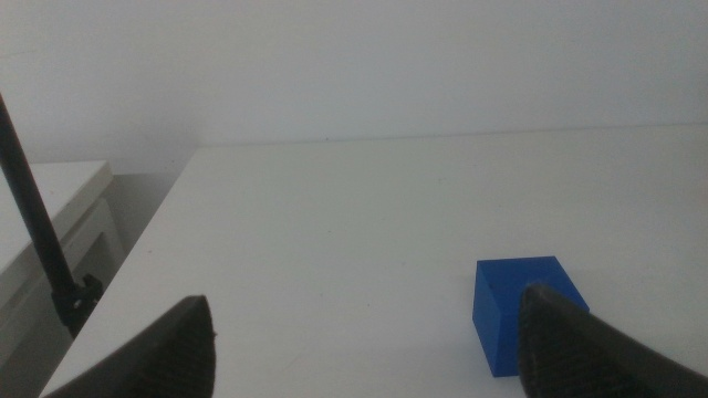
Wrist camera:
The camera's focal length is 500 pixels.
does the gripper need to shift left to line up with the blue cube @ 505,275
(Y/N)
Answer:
N
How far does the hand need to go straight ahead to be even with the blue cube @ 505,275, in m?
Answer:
Looks like 0.166 metres.
